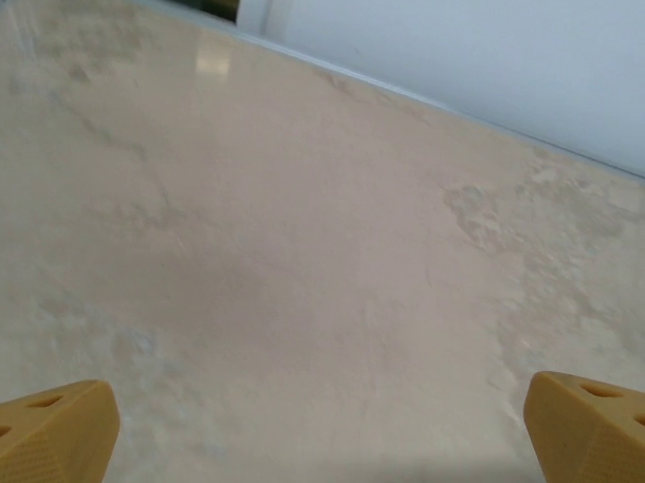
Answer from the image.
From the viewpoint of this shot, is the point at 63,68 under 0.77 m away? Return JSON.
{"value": true}

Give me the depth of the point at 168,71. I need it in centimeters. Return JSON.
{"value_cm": 39.4}

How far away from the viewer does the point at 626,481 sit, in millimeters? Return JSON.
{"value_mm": 66}

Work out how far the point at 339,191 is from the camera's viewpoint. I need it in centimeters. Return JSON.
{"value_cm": 37.8}

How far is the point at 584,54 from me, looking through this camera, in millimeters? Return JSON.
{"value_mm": 532}

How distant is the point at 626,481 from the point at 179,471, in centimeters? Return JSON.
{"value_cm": 22.2}

